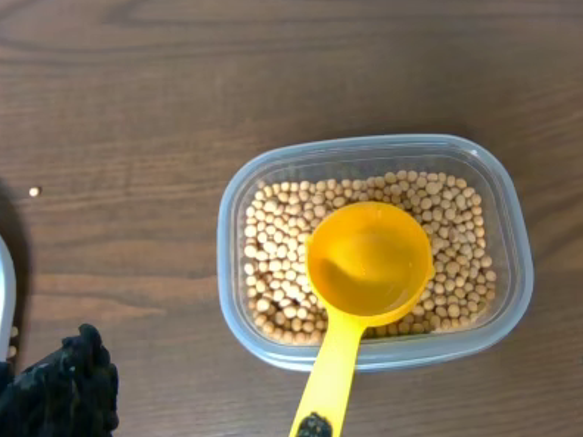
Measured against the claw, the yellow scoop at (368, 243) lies right.
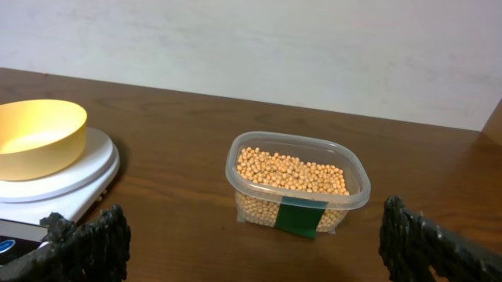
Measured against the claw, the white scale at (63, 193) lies left.
